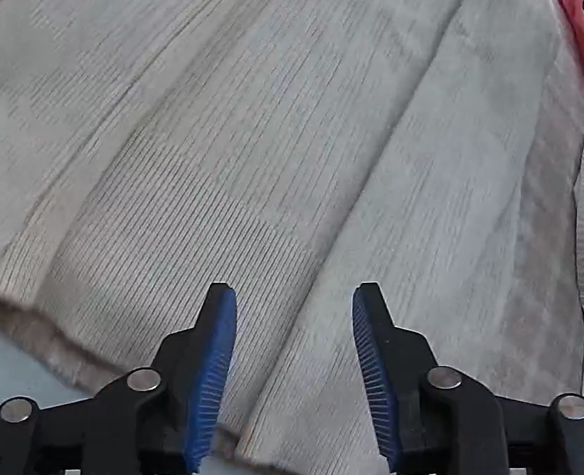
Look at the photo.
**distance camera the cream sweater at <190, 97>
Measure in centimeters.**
about 17.0 cm

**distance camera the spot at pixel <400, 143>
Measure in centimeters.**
about 22.0 cm

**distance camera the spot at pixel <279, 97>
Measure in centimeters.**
about 18.9 cm

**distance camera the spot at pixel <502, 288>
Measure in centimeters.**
about 24.8 cm

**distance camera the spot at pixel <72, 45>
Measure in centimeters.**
about 13.1 cm

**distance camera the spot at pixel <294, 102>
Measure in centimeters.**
about 19.2 cm

